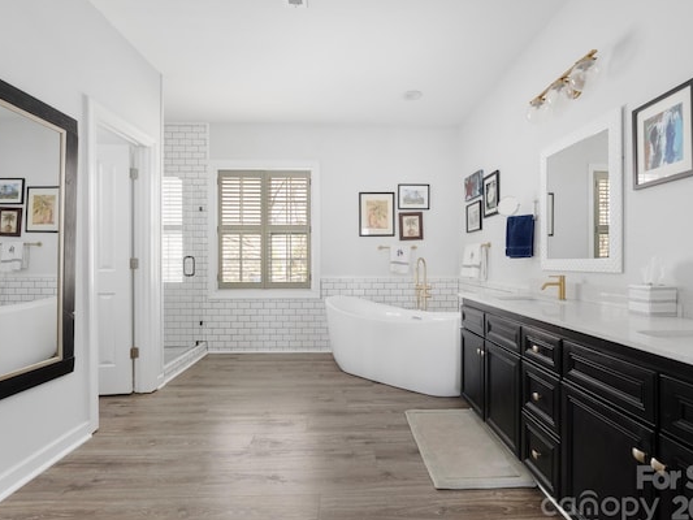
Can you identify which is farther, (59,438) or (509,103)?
(509,103)

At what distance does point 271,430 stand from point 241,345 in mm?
2550

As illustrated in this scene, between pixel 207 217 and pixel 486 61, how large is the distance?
3.67 m

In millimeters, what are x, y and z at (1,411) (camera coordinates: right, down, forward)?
(-1762, 776, 2103)

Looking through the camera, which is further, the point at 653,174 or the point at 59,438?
the point at 59,438

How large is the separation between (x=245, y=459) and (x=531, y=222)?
8.86 ft

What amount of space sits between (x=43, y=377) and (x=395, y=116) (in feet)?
14.0

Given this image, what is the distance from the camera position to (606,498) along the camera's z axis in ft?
4.77

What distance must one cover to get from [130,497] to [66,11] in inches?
113

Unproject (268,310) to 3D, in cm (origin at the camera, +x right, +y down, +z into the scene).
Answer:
(-101, 65, 525)

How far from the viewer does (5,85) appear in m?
2.09

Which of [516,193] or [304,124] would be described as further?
[304,124]

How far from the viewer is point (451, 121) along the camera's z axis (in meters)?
5.13

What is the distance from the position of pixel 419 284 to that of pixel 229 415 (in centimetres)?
296

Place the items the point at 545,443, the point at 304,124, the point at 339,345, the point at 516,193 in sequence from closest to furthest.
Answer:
the point at 545,443
the point at 516,193
the point at 339,345
the point at 304,124

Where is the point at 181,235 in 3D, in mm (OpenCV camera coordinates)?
(-2091, -304, 5190)

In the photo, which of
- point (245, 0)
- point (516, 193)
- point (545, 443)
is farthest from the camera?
point (516, 193)

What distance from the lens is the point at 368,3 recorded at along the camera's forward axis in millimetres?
2764

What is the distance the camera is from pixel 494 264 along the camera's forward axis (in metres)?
4.10

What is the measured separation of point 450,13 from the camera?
2.88 meters

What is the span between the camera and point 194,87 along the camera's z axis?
4.18m

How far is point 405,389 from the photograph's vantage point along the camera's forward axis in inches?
146

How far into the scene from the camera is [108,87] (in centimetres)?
307
